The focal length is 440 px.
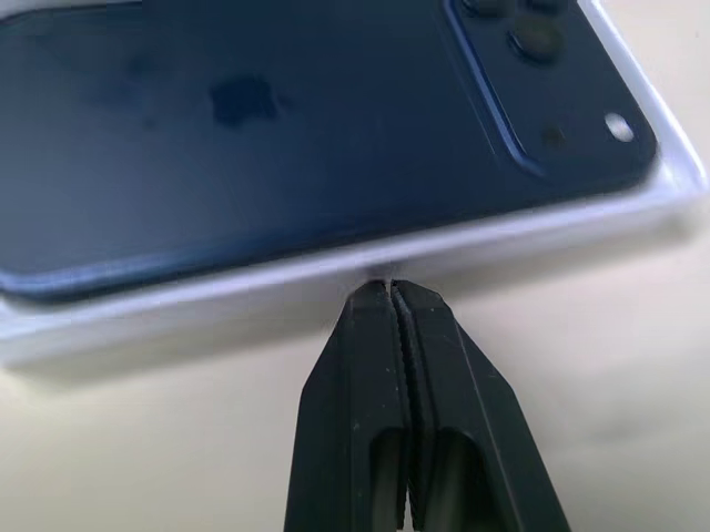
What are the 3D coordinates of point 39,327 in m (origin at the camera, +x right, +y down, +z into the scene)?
(-0.061, 0.012, 0.085)

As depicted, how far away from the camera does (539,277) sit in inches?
4.13

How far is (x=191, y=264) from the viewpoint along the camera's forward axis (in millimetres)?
86

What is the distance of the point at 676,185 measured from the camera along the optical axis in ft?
0.359

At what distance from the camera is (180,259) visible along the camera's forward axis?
0.086 meters

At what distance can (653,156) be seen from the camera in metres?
0.106

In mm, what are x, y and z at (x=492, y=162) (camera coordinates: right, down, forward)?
(33, -24, 100)

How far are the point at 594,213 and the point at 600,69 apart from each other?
40 millimetres

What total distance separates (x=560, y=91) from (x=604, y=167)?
2.2cm

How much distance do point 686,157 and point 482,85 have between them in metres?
0.057

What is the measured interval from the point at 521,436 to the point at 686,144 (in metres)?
0.100

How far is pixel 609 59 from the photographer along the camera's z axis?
114mm

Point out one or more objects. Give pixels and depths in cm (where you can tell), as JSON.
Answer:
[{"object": "dark navy-blue glossy phone", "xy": [276, 133]}, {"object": "shallow white cardboard box", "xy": [531, 226], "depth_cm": 10.1}]

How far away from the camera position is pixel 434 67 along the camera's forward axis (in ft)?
0.356

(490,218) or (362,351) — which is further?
(490,218)

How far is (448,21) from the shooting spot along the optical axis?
114mm

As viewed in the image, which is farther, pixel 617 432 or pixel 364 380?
pixel 617 432
